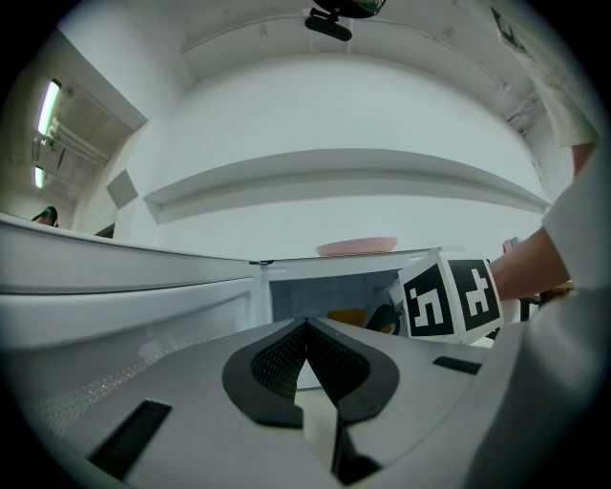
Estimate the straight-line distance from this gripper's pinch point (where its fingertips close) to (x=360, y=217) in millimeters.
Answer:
654

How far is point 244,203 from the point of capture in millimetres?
727

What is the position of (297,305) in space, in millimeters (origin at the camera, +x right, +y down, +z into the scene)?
(-27, 216, 494)

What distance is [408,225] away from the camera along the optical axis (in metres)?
0.656

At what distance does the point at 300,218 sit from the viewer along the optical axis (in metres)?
0.696

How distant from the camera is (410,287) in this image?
0.383 ft

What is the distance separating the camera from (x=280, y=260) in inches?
8.97

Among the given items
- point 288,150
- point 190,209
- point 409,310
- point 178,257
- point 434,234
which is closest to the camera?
point 178,257

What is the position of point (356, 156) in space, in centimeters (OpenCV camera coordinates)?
(24.5, -42.2, 59.8)

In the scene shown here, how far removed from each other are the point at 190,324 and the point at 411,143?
0.956 m

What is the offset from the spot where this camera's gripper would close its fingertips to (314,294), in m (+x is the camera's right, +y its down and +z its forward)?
(0.027, 0.125, 0.392)

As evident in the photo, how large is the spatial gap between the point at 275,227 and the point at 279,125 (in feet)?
1.700

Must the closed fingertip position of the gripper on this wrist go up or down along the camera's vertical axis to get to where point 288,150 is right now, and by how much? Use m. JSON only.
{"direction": "up", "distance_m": 0.470}

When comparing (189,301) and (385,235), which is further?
(385,235)

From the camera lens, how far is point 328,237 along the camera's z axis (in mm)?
676

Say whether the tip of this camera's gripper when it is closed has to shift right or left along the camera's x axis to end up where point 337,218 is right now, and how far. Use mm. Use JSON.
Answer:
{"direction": "right", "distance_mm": 151}

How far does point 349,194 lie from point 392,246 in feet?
1.426

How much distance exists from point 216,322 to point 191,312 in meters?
0.037

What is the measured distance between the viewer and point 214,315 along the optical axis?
10.8cm

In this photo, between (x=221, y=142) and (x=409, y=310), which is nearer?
(x=409, y=310)

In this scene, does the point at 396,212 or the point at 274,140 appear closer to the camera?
the point at 274,140

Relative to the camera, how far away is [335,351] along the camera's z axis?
7.2 cm

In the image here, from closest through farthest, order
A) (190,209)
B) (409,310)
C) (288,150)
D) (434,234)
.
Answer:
(409,310) → (288,150) → (434,234) → (190,209)

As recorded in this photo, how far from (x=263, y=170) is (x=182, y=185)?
50.3cm

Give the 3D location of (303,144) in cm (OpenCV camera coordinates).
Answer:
(-0.7, -44.5, 56.2)

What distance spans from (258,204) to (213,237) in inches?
12.25

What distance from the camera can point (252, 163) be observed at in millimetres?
607
